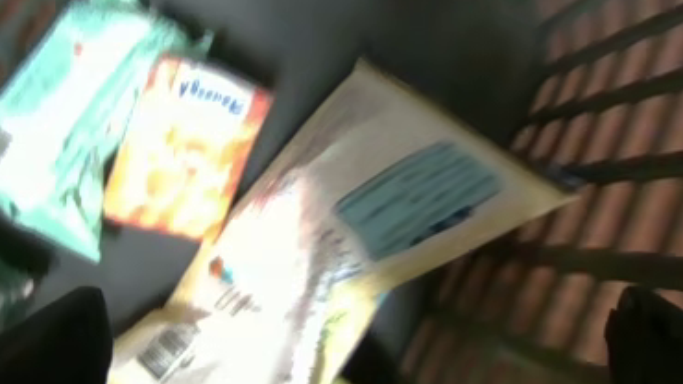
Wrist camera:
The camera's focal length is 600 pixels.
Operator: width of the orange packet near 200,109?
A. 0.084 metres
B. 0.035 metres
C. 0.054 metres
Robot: C
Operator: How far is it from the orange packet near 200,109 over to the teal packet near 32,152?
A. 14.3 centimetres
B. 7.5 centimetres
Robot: B
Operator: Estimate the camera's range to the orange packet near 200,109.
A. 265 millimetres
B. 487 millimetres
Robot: A
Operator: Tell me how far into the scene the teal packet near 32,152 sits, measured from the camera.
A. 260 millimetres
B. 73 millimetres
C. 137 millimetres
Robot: A
